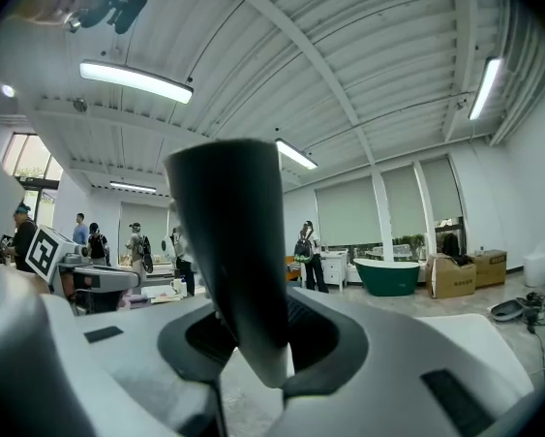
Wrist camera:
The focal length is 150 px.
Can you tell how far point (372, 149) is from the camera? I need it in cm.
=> I'd estimate 248.7 centimetres.
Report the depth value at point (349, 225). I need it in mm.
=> It's roughly 3271 millimetres from the lens.
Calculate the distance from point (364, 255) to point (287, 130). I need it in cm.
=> My estimate is 307.3 centimetres.
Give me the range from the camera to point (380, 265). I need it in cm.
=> Close to 216.1 centimetres.
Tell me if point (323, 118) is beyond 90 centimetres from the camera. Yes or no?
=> yes
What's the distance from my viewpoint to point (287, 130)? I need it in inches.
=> Around 79.3 inches.
